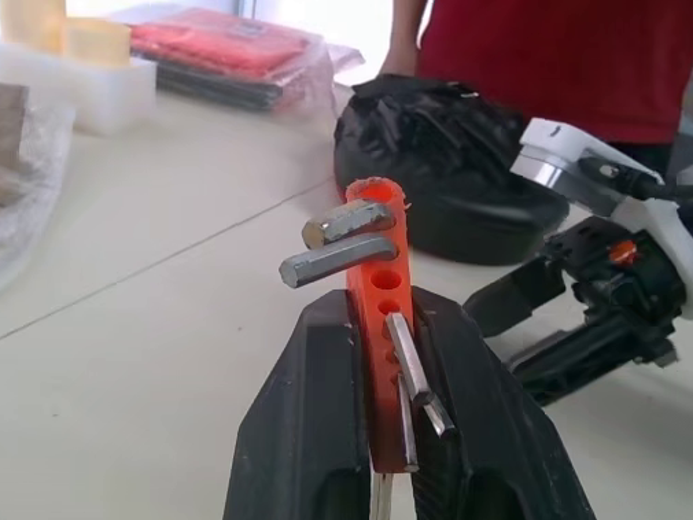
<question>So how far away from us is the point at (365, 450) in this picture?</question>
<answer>about 5.9 cm</answer>
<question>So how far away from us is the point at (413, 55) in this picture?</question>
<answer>about 83.8 cm</answer>
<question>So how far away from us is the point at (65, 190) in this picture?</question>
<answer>about 35.7 cm</answer>
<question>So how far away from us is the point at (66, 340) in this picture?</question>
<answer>about 24.2 cm</answer>
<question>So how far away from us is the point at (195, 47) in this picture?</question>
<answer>about 56.7 cm</answer>
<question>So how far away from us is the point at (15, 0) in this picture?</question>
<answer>about 43.4 cm</answer>
